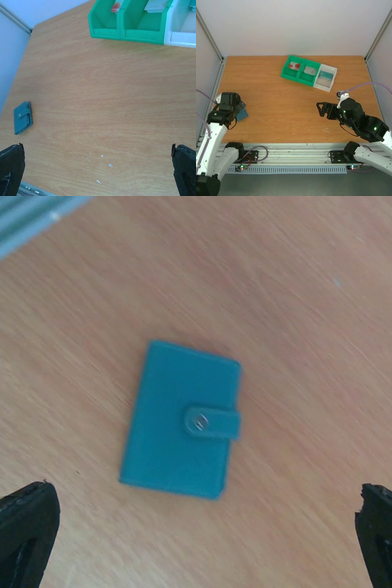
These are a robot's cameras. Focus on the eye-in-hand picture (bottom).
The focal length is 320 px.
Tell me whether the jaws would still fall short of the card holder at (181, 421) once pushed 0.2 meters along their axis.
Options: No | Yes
No
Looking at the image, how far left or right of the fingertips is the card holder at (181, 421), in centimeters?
Left: 1.9 centimeters.
